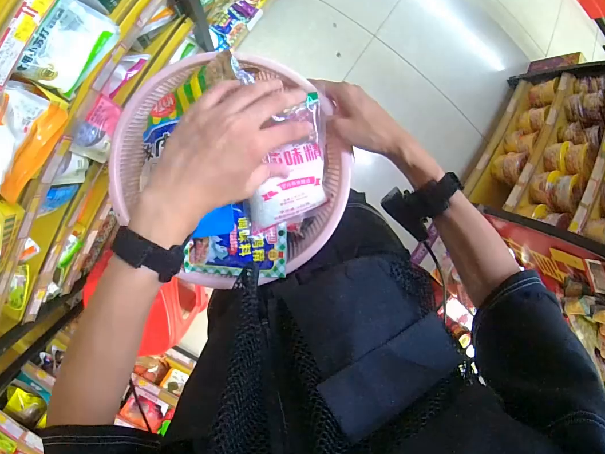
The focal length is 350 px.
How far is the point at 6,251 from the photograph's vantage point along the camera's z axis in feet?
1.38

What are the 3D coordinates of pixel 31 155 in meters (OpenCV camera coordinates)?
(-0.348, -0.113, 0.362)

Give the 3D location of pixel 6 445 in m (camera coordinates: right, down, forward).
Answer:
(-0.663, 0.496, 0.478)

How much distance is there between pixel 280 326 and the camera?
1.106ft

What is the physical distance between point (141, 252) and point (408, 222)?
31.2cm

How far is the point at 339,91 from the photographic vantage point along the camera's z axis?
39.1 cm

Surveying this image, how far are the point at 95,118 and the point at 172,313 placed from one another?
0.59 meters

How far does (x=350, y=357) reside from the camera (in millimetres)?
293

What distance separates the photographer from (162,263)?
0.28 meters

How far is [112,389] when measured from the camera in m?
0.25

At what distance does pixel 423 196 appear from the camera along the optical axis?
39.3cm

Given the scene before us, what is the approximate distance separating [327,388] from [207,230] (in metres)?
0.26

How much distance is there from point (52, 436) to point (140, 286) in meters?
0.17

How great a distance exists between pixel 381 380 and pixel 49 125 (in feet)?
1.60

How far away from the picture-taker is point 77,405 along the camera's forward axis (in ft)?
0.75

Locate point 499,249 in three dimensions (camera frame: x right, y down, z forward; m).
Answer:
(0.228, 0.014, 0.356)

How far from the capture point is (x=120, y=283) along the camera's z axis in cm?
25.6
